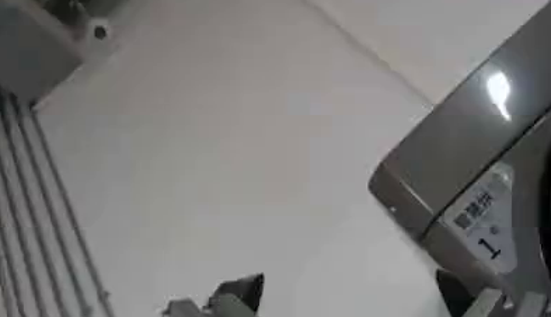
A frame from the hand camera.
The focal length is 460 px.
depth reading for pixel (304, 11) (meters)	2.08
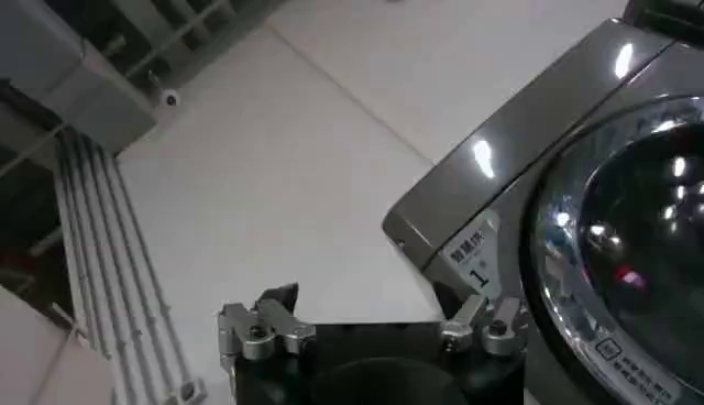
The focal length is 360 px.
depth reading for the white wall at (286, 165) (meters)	1.89
